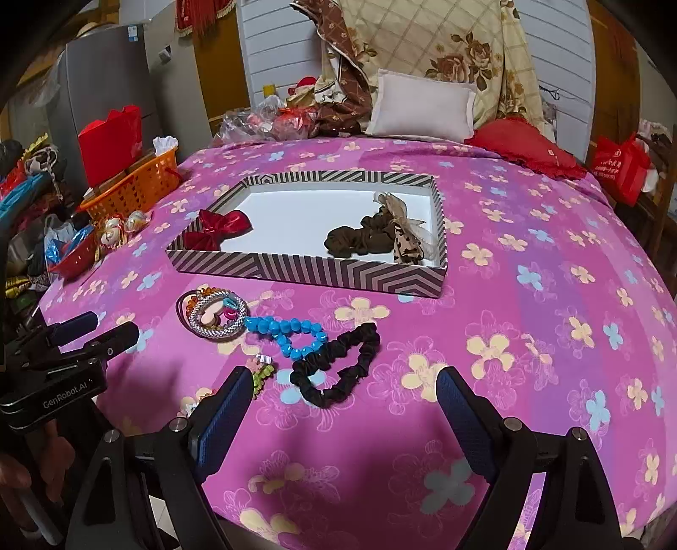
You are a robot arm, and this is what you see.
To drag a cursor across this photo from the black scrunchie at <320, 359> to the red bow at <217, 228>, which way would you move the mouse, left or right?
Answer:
left
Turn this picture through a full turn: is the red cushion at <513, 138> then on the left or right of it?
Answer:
right
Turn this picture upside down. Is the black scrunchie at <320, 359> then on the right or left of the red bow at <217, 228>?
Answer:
left
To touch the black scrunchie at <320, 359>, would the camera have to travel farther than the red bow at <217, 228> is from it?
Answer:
no
